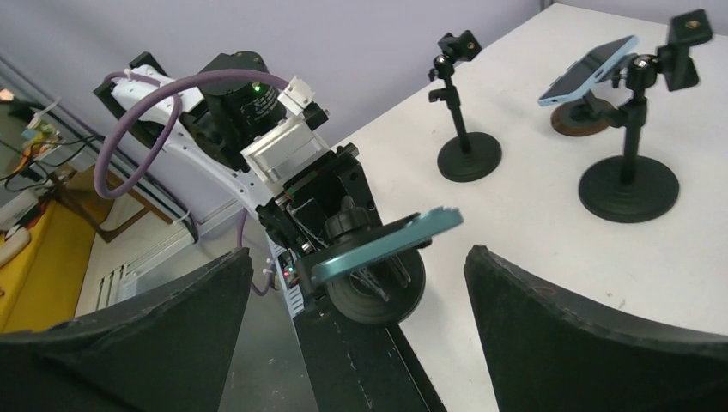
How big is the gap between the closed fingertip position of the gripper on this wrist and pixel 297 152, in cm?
12.2

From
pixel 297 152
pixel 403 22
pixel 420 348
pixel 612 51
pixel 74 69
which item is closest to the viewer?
pixel 297 152

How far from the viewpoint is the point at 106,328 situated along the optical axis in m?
0.070

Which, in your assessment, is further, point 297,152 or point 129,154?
point 129,154

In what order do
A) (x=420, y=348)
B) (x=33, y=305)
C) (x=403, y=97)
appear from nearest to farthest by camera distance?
(x=420, y=348), (x=403, y=97), (x=33, y=305)

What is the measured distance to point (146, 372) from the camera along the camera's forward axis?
0.240ft

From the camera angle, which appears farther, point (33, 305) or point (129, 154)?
point (33, 305)

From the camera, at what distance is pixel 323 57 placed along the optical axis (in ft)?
2.573

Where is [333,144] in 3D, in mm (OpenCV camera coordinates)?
(-77, -159, 912)

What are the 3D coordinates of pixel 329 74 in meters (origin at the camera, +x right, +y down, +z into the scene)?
(-0.078, -0.296, 0.809)

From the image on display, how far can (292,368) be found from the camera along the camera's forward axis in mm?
541

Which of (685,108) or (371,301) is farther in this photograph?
(685,108)

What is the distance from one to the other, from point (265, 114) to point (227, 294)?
8.76 inches

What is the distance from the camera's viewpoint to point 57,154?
2.013 ft

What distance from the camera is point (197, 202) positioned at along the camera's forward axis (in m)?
0.860

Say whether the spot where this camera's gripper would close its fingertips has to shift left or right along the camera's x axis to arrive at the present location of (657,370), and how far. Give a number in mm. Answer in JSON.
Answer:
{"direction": "right", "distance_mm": 43}

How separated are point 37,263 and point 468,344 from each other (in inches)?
111.64

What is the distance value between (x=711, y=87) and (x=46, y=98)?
1031 millimetres

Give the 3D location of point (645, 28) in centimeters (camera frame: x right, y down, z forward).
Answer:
(52.6, -33.9, 68.8)

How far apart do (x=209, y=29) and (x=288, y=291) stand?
49.9cm

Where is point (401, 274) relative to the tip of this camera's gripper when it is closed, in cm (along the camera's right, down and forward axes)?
(3.3, 3.9, 17.5)

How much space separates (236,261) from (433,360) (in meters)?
0.399

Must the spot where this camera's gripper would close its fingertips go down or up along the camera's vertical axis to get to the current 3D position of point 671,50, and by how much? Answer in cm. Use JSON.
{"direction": "up", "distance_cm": 16.7}

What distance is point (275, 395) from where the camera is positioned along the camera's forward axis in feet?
1.724

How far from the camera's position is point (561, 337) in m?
0.078

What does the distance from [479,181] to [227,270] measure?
557 mm

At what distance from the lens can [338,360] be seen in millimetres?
518
